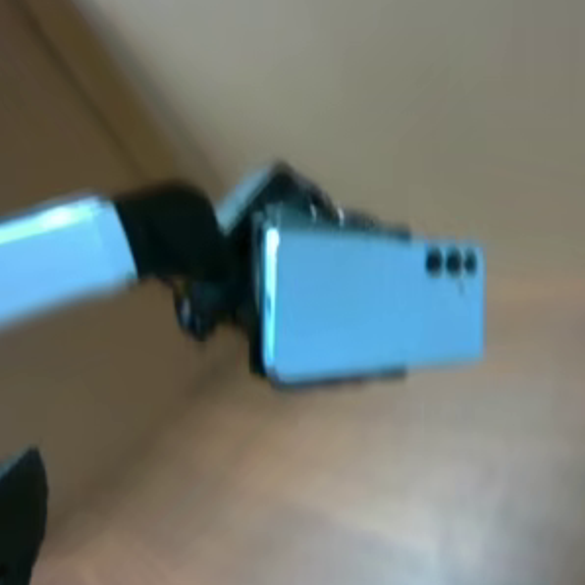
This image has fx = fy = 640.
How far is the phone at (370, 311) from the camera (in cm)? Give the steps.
Physical size ≈ 7.4 cm
Opposite edges: (370, 230), (370, 375)
Size in pixels = 375 − 230 = 145 px
Distance from the camera = focal length × physical size / size in pixels = 640 × 7.4 / 145 = 32.7 cm
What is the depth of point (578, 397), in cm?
59.4
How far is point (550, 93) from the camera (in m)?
0.64
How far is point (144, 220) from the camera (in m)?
0.40
